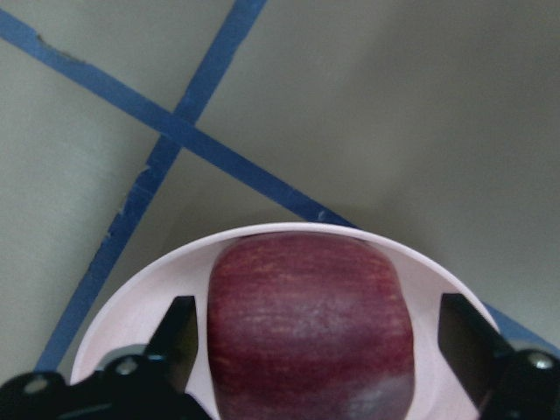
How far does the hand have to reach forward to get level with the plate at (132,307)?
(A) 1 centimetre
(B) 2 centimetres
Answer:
(A)
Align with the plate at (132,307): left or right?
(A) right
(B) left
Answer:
(B)
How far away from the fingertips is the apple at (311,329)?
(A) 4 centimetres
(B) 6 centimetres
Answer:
(A)
